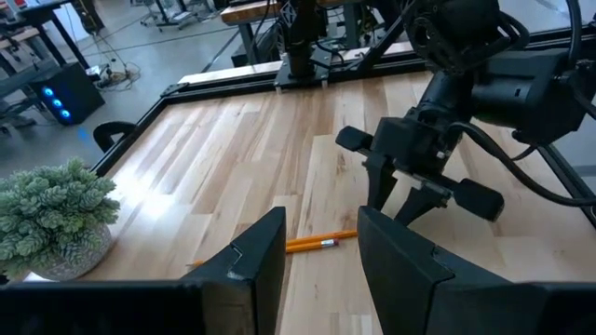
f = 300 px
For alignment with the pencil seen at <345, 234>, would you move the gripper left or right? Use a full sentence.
Measured against the claw, the pencil seen at <345, 234> lies right.
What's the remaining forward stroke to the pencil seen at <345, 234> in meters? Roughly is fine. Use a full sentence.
Measured along the approach axis, the fingertips are short of the pencil seen at <345, 234> by 0.22 m.
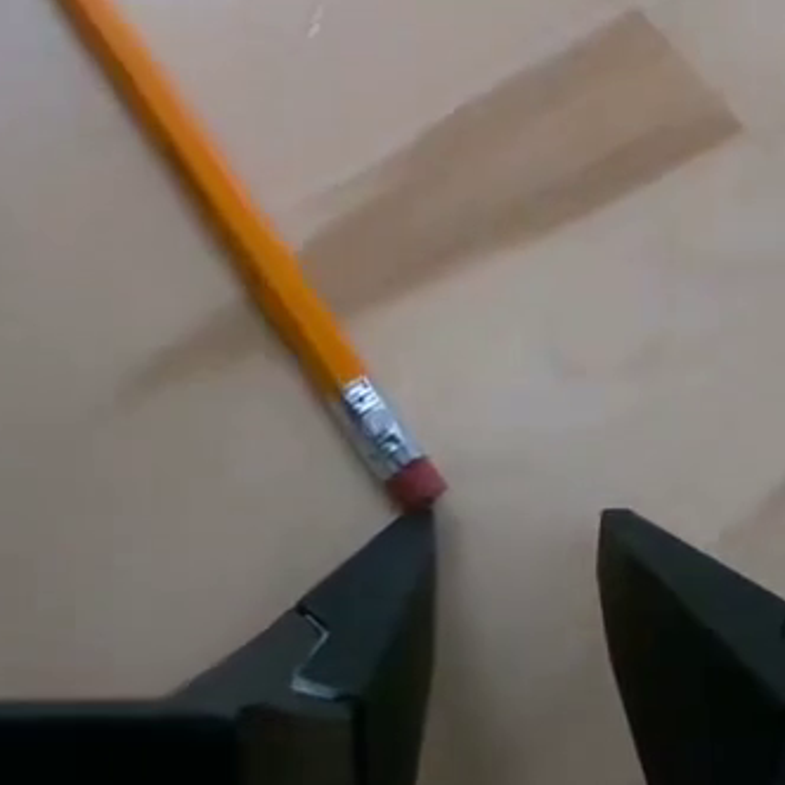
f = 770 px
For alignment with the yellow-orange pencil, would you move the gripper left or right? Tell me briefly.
Measured against the claw, the yellow-orange pencil lies left.
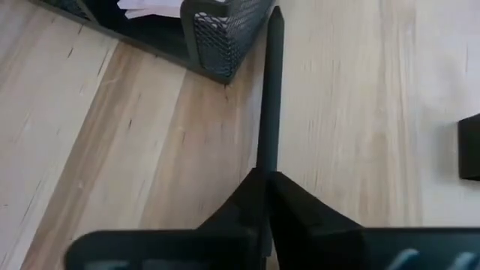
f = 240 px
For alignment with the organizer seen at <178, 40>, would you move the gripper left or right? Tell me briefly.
Measured against the claw, the organizer lies left.
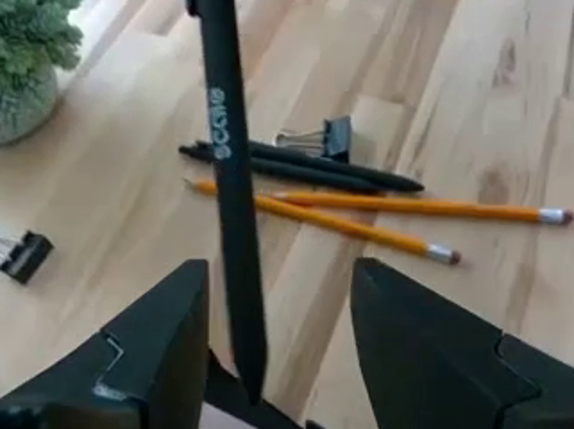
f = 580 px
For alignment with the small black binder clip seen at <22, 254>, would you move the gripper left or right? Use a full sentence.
Measured against the claw, the small black binder clip seen at <22, 254> lies left.
